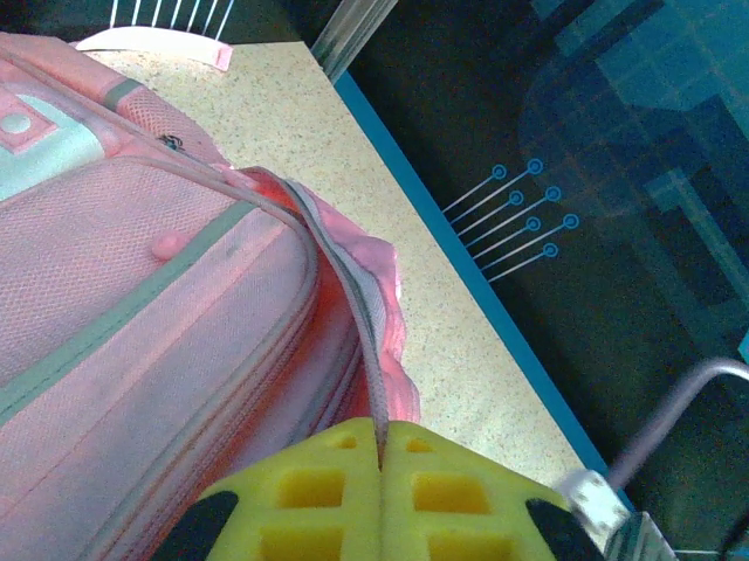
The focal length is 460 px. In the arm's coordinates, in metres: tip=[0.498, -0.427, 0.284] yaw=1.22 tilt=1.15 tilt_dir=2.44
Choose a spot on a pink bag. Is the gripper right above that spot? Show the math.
Pink bag: at (199, 316)
Where the gripper would land: (123, 518)
Error right in the picture ≈ -0.025 m, after correcting for the viewing angle (in raw pixels, the point is right of the landing spot)
Error up in the picture ≈ 0.053 m
Picture right, in the arm's axes = (cos(yaw), sin(yaw)) = (cos(1.22), sin(1.22)) = (0.344, 0.939)
Picture up, in the arm's axes = (-sin(yaw), cos(yaw)) = (-0.939, 0.344)
Move = error right × picture right + error up × picture up = -0.025 × (0.344, 0.939) + 0.053 × (-0.939, 0.344) = (-0.058, -0.005) m
New position = tip + move = (0.498, -0.427) + (-0.058, -0.005) = (0.440, -0.432) m
Distance to move = √((-0.058)² + (-0.005)²) = 0.058 m
Lined up (within 0.02 m)? 0.058 ≥ 0.02, so no
